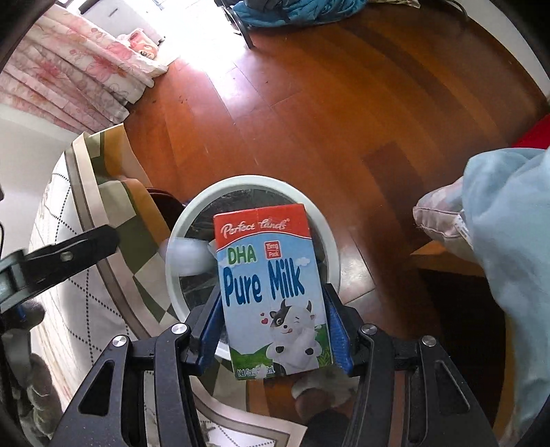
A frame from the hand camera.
Let me know whether point x=122, y=353 is farther from the camera than 3 centimetres.
=> Yep.
Find the depth of the bin at x=174, y=277. Measure in centimeters.
=> 28 centimetres.
For this image, determine the depth of point x=276, y=127. Measure in centimeters.
=> 53 centimetres.
How far away does point x=162, y=316 sit from the point where this was shot in centimeters?
=> 25 centimetres.
Guess how far point x=428, y=189 is from the lens. Measure in centimeters.
=> 40 centimetres.
Estimate depth: point x=298, y=117. Measure in centimeters.
=> 52 centimetres.
What's the range from the camera to point x=282, y=381 in centimeters?
=> 47 centimetres.
If I'm looking through this camera, how far away is point x=297, y=376 in centimeters?
=> 46 centimetres.
